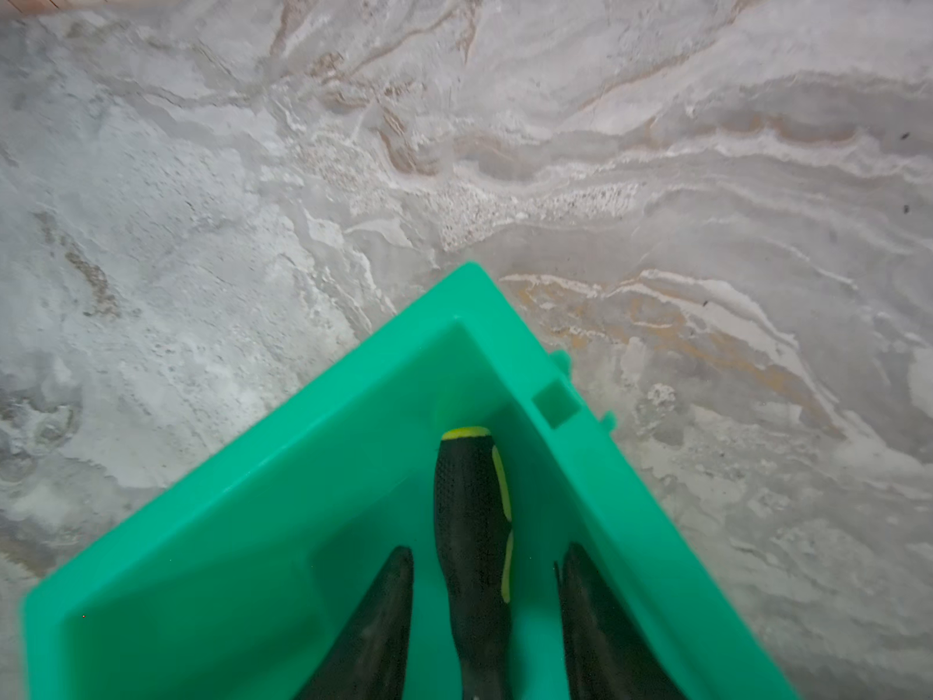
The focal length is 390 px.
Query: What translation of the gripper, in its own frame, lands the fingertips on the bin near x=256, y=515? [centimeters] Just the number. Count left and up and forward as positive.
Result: [5.6, 0.9, 0.7]
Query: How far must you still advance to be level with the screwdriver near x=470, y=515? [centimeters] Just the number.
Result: 2.0
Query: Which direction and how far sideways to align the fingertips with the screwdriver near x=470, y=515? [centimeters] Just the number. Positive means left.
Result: 0.4
